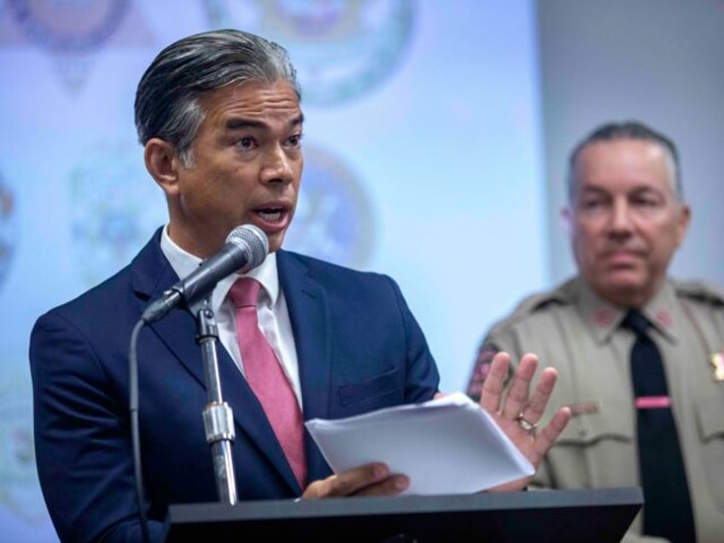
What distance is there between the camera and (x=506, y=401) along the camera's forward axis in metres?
5.13

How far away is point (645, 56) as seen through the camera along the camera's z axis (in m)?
9.74

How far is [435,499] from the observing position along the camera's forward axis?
4.12 metres

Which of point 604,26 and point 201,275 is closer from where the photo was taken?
point 201,275

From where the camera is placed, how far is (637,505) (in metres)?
4.26

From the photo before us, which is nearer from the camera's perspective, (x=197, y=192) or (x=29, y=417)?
(x=197, y=192)

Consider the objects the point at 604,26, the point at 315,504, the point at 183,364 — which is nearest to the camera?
the point at 315,504

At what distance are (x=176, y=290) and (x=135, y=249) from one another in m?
3.75

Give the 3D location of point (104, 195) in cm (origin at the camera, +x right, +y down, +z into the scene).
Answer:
(-68, -20, 812)

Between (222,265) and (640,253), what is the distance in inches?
152

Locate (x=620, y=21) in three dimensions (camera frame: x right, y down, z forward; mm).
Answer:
(817, -790, 9727)

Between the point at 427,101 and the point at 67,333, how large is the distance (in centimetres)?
368

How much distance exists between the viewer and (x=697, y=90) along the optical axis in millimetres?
9781

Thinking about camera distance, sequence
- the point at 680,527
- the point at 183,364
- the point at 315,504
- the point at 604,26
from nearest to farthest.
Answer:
the point at 315,504 < the point at 183,364 < the point at 680,527 < the point at 604,26

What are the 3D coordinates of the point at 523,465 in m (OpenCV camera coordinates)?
(0.24, 0.28, 4.47)

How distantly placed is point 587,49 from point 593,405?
2.17m

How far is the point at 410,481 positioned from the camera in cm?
445

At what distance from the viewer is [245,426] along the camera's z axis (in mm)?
5055

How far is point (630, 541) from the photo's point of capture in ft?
23.5

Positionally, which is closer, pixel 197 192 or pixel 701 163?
pixel 197 192

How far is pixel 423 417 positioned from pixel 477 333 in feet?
14.4

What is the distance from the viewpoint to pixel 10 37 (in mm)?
8055

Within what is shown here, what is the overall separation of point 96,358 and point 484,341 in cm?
297
